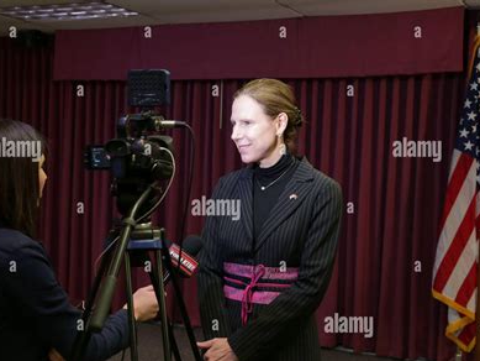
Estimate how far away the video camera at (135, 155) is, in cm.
135.2
